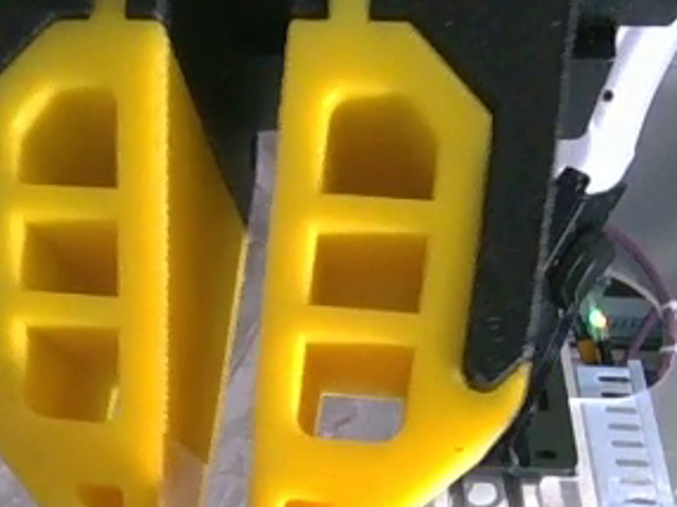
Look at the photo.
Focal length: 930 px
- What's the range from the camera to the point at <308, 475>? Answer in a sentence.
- In this image, the depth of the point at <308, 475> is roughly 9.0 cm.
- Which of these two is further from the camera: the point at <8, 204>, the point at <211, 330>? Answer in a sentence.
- Between the point at <8, 204> and the point at <211, 330>, the object deeper in the scene is the point at <211, 330>.
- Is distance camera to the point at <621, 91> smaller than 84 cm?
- Yes.
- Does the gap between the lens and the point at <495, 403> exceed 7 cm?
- Yes.
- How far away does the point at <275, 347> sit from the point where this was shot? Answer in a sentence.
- The depth of the point at <275, 347> is 9.0 cm.
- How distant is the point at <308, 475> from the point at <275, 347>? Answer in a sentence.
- Measured point to point, the point at <275, 347> and the point at <308, 475> are 1.3 cm apart.
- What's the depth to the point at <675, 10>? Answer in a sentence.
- From the lens, the point at <675, 10> is about 12.7 cm away.
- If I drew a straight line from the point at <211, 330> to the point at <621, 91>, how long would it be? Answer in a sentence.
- The segment joining the point at <211, 330> and the point at <621, 91> has a length of 34.5 cm.
